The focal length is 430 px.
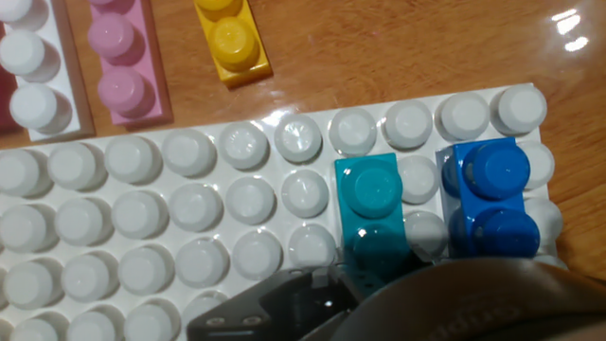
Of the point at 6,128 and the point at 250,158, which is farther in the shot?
the point at 6,128

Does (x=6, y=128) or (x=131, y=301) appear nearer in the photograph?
(x=131, y=301)

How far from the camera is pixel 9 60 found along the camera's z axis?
24.1 centimetres

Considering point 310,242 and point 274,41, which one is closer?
point 310,242

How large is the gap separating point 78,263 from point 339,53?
0.199 m

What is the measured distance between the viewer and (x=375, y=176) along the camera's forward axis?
183mm

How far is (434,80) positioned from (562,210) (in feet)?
0.382

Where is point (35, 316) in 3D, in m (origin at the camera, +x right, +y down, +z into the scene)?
(-0.151, 0.080, 0.237)

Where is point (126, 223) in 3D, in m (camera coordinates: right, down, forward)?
(-0.101, 0.028, 0.237)

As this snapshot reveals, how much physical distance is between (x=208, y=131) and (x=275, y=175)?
1.87 inches

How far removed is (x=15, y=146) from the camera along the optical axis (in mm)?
275

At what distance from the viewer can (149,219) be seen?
238mm

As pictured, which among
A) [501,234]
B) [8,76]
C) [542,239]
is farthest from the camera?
[8,76]

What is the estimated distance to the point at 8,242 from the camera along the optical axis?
23.4 centimetres

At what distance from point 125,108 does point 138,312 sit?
113 millimetres

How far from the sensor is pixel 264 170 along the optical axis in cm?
25.2

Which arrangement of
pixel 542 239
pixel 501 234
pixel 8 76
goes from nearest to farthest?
pixel 501 234 < pixel 542 239 < pixel 8 76

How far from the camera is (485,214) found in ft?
0.702

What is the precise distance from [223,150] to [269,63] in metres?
0.064

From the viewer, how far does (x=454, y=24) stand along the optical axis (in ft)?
0.917

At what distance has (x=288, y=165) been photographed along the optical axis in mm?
252

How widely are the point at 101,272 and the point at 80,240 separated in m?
0.021

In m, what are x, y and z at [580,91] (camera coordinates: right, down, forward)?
(0.175, -0.052, 0.277)
